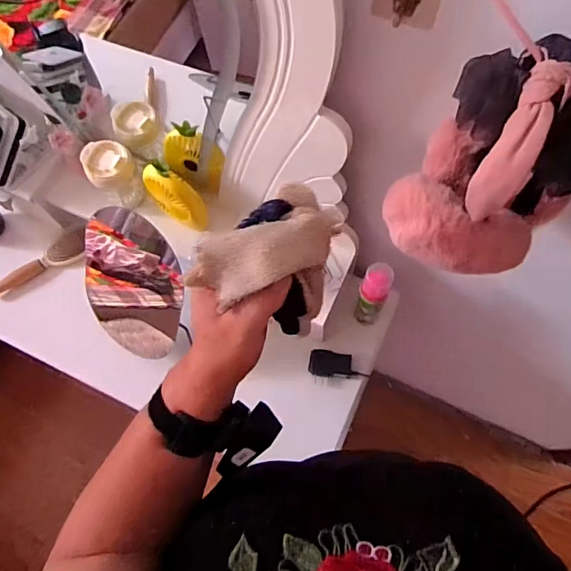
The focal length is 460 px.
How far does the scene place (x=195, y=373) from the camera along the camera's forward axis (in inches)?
13.36

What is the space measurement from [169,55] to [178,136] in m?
0.980

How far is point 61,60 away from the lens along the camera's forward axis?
2.528ft

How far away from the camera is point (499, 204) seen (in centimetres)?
34.9

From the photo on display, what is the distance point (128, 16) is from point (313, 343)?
3.907 ft

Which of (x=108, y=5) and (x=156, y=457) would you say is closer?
(x=156, y=457)

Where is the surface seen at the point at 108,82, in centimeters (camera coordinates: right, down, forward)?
(-36.8, -42.2, 95.5)

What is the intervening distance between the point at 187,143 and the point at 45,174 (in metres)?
0.287

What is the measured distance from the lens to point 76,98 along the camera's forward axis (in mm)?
734

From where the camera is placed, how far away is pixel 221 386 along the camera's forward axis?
0.338 meters

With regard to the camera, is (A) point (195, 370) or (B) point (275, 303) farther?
(A) point (195, 370)

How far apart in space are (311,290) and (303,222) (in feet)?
0.157

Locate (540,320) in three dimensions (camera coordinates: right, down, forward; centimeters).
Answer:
(45.7, 6.3, 82.6)

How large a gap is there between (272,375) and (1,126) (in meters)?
0.572

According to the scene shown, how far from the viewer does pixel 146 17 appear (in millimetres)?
1407

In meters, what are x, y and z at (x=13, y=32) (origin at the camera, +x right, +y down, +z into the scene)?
(-0.782, -0.727, 1.321)

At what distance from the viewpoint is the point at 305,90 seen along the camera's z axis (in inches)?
18.00

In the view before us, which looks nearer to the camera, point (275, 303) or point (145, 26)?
point (275, 303)

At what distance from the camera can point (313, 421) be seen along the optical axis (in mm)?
747

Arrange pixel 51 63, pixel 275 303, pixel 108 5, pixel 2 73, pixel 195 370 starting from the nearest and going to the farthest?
1. pixel 275 303
2. pixel 195 370
3. pixel 2 73
4. pixel 51 63
5. pixel 108 5

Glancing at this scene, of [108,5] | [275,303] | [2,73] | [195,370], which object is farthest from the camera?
[108,5]

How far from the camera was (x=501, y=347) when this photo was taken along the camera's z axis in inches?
35.50

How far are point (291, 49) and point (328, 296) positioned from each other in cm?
36.0
